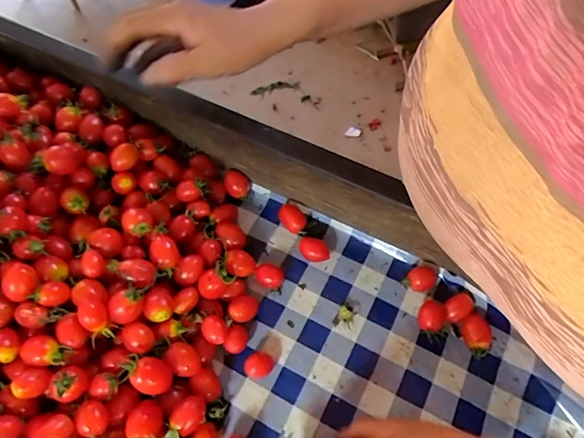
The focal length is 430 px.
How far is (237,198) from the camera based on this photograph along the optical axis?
0.463 meters

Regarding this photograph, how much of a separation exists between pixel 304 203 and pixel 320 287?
0.089m

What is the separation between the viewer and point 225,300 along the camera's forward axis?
40.4 centimetres

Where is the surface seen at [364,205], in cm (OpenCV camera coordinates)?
(6.6, -1.2, 38.4)

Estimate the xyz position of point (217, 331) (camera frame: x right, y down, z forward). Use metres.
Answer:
(-0.066, 0.100, 0.378)

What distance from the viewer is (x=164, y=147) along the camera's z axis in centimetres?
45.0

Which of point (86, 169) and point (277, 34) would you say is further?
point (86, 169)

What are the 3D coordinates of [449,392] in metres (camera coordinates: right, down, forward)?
(0.135, 0.149, 0.366)

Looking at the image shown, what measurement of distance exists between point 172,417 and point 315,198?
232mm

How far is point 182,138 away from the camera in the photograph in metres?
0.462

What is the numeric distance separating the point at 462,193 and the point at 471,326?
20.1 cm

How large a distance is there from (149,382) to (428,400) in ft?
0.761

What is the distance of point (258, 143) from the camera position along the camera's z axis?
1.273 ft

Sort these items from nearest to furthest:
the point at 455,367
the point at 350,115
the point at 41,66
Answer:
1. the point at 455,367
2. the point at 41,66
3. the point at 350,115

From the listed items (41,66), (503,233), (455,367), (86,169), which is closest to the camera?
(503,233)

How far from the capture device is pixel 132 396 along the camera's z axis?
0.350 metres

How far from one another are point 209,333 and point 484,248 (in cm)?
24.6

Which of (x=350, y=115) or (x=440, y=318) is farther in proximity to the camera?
(x=350, y=115)

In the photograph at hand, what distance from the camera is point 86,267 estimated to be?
1.193 ft

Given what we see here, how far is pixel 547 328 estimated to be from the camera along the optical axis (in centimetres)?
20.3

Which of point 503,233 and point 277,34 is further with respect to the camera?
point 277,34

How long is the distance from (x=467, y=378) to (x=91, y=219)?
0.373 meters

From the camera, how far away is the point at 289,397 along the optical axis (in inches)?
14.76
